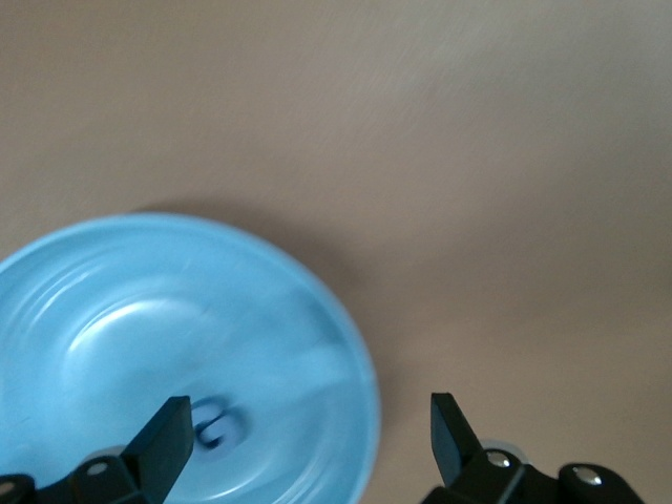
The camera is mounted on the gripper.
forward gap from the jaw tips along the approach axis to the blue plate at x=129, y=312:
3.3 centimetres
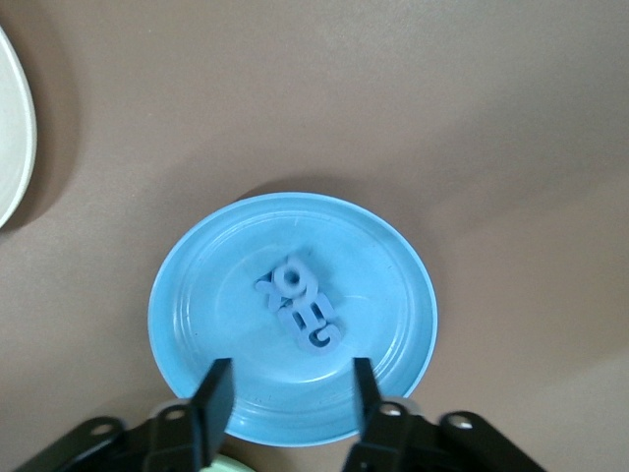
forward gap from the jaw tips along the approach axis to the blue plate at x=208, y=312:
10.8 centimetres
